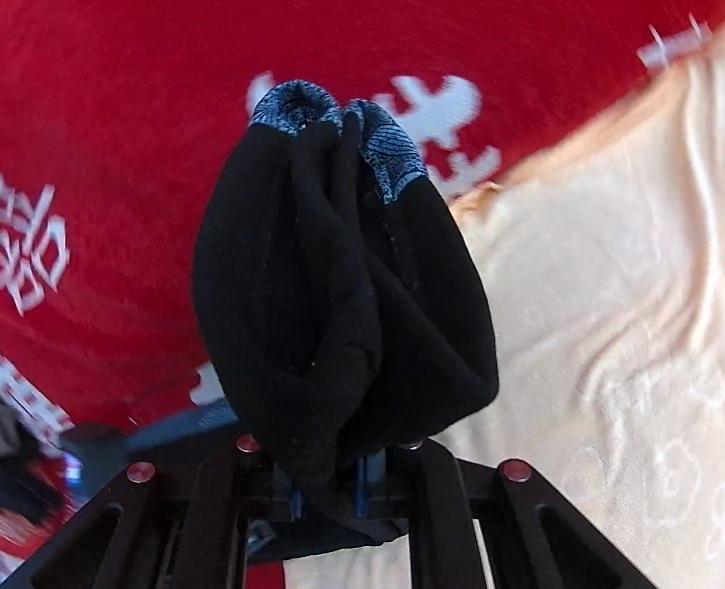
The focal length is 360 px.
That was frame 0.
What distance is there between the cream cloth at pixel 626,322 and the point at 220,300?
~0.241 metres

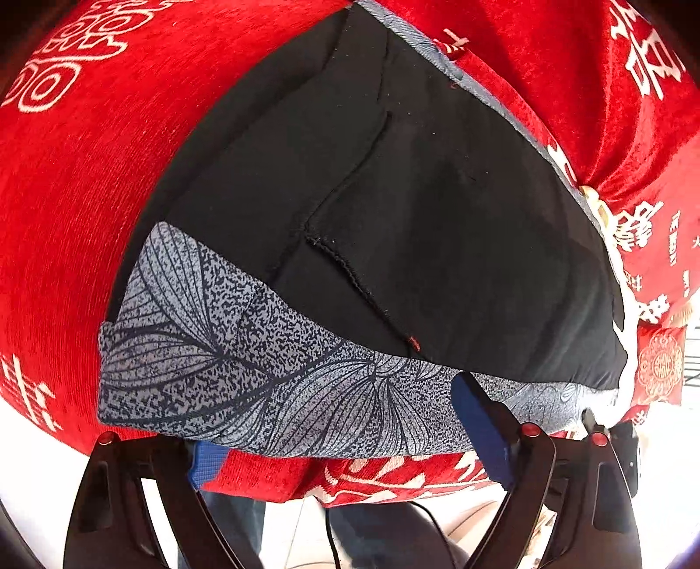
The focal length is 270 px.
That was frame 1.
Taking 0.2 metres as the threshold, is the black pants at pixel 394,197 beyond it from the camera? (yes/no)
no

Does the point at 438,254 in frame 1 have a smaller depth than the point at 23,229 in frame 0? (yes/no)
yes

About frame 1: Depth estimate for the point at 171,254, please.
~0.061 metres

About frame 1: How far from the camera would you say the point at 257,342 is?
~0.078 metres

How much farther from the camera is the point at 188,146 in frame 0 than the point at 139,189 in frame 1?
0.128 metres

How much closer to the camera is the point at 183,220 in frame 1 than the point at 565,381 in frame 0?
0.139 metres

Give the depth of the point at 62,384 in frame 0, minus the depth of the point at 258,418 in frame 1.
0.364 metres

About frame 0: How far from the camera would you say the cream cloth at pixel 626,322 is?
~0.194 metres

